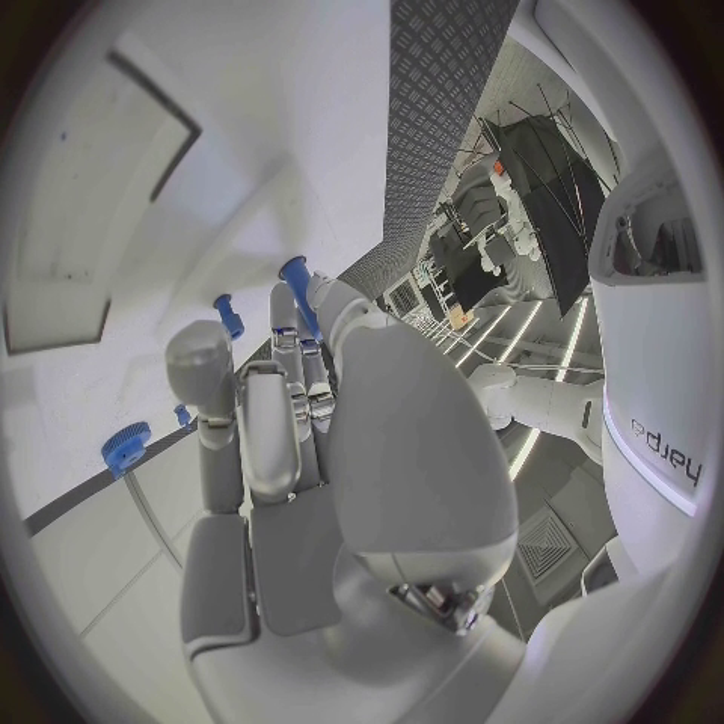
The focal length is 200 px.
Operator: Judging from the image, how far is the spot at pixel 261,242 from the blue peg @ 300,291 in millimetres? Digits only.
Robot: 37
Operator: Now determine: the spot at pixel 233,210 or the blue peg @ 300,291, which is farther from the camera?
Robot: blue peg @ 300,291
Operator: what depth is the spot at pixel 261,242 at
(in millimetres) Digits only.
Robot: 92
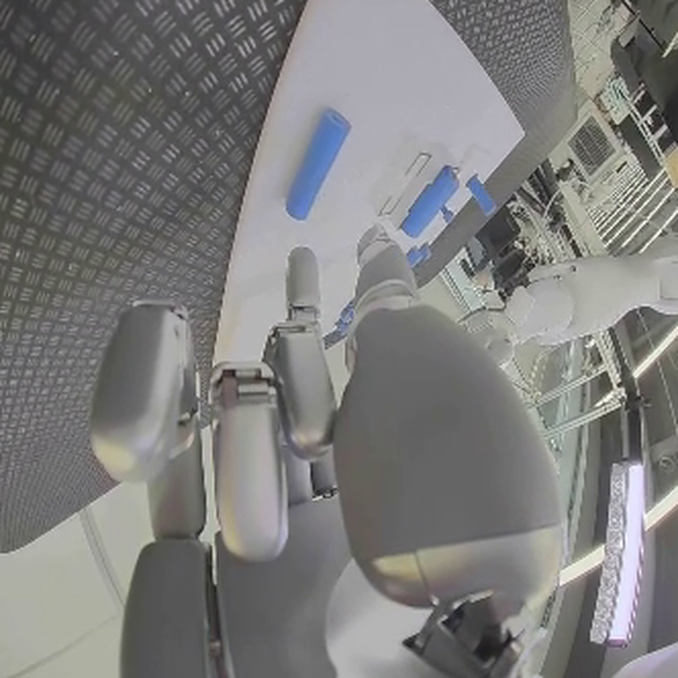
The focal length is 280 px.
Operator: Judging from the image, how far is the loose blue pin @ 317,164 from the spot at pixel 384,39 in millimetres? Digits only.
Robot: 65
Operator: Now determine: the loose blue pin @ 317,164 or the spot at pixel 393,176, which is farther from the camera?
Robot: spot at pixel 393,176
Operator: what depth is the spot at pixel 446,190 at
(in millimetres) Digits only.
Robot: 227
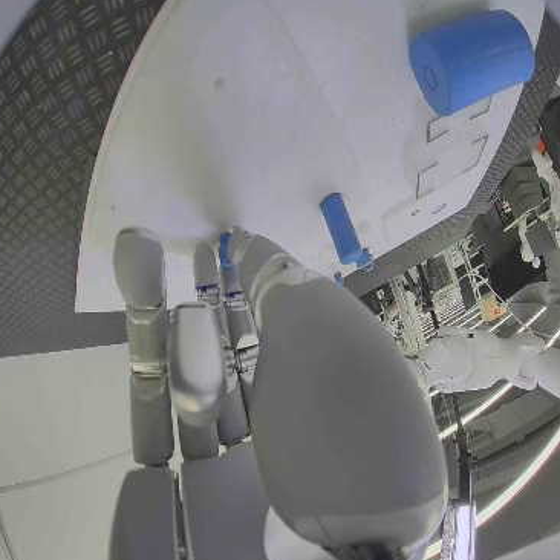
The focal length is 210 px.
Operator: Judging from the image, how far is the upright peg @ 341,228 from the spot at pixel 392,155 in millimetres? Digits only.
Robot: 60
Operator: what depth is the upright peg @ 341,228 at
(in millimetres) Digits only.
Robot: 129
